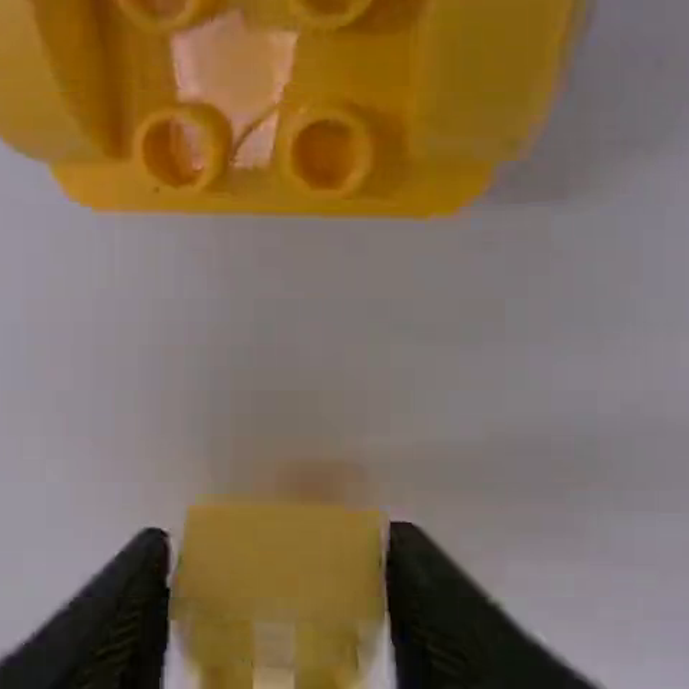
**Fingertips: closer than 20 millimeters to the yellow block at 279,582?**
Yes.

